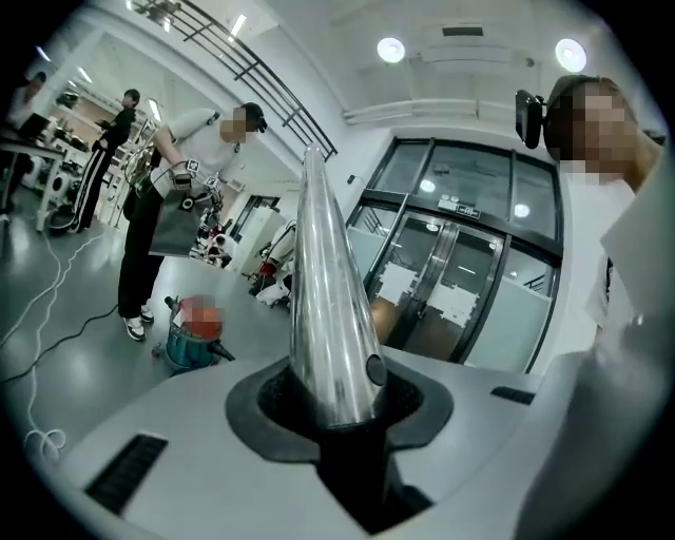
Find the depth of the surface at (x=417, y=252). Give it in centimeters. Roughly 231.0 centimeters.
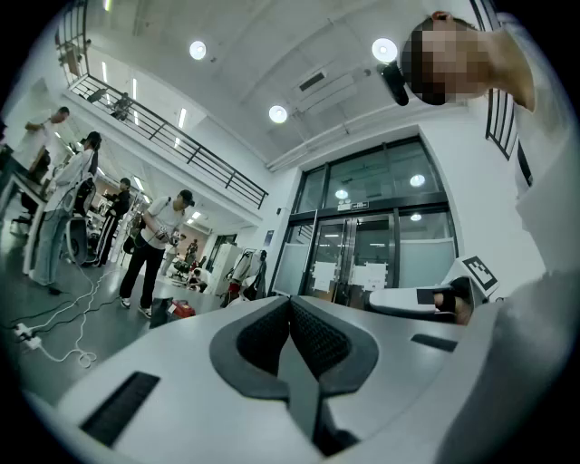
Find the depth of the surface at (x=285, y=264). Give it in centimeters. Roughly 349.1 centimeters.
